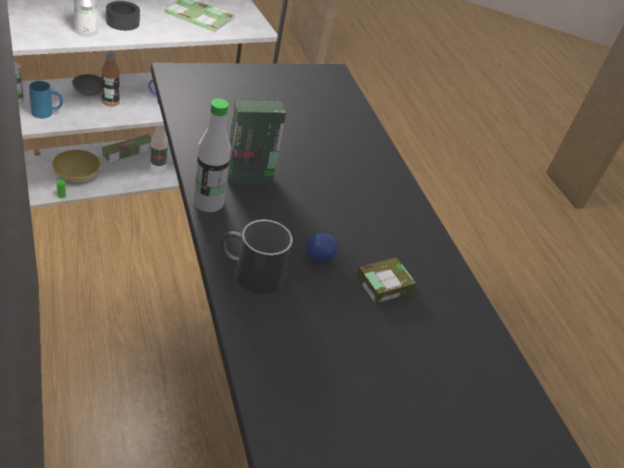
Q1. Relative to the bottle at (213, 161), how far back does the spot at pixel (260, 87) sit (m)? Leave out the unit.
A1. 0.5

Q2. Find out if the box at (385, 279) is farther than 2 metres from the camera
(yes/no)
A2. no

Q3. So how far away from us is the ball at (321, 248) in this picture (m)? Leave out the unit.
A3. 1.3

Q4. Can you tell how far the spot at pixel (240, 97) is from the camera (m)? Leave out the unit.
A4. 1.7

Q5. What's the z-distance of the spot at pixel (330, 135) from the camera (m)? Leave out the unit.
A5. 1.6

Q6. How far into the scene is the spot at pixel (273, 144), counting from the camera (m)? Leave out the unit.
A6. 1.4

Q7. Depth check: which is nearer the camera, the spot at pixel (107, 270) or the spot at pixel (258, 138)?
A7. spot at pixel (258, 138)

